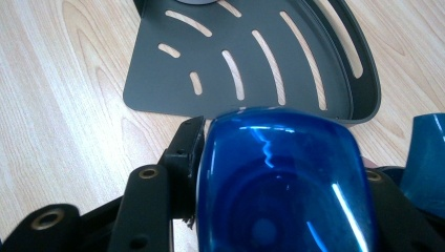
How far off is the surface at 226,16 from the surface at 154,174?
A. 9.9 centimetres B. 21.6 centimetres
B. 21.6 centimetres
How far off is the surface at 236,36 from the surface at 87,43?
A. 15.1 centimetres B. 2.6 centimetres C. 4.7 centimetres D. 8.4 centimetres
A. 15.1 centimetres
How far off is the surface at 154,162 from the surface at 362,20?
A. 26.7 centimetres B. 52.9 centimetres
A. 26.7 centimetres
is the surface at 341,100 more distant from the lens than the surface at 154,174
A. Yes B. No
A. Yes
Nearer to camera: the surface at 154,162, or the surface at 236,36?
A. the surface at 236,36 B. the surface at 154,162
B. the surface at 154,162
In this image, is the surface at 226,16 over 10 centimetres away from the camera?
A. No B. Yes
B. Yes
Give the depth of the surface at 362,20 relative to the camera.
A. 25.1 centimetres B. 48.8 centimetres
A. 25.1 centimetres
